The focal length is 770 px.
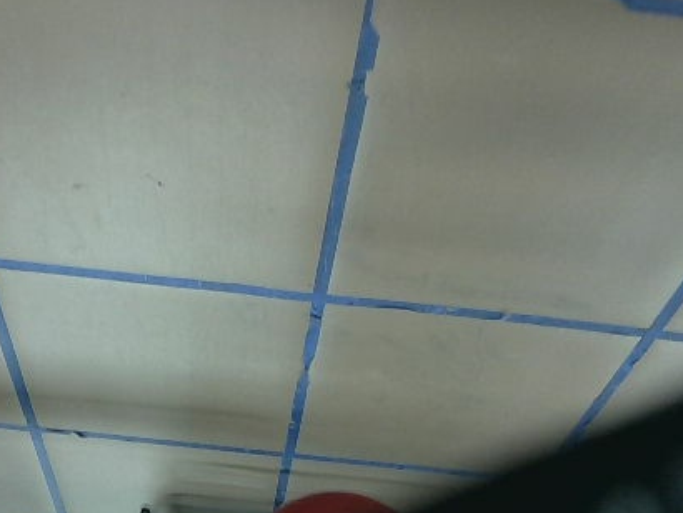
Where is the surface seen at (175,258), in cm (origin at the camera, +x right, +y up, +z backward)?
(-11.2, -0.2, -51.7)

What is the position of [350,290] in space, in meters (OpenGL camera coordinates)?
(0.006, -0.024, -0.538)

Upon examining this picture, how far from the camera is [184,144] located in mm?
443

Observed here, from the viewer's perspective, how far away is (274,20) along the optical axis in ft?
1.26

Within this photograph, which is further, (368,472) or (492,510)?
(368,472)

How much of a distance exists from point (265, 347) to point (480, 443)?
22.9 centimetres

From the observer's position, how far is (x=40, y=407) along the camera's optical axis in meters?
0.67

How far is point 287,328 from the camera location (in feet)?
1.88

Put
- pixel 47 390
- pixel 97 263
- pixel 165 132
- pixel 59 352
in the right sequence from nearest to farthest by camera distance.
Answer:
pixel 165 132 → pixel 97 263 → pixel 59 352 → pixel 47 390

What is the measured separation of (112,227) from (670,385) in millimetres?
438

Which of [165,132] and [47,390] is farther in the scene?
[47,390]

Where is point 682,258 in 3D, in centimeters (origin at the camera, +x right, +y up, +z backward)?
(21.5, -0.2, -51.0)

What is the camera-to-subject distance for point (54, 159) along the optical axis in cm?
45.2

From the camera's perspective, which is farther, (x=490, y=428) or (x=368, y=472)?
(x=368, y=472)

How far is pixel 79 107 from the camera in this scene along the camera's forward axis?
42.4cm

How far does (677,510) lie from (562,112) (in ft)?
1.08

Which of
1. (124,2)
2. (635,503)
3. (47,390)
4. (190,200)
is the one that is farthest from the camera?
(47,390)

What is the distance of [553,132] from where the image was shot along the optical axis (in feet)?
1.43

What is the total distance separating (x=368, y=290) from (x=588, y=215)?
0.489 ft

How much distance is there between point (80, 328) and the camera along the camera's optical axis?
0.58m

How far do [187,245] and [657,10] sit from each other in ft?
0.98

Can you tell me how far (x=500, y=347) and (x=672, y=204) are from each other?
0.17 metres

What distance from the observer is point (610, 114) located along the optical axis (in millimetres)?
426
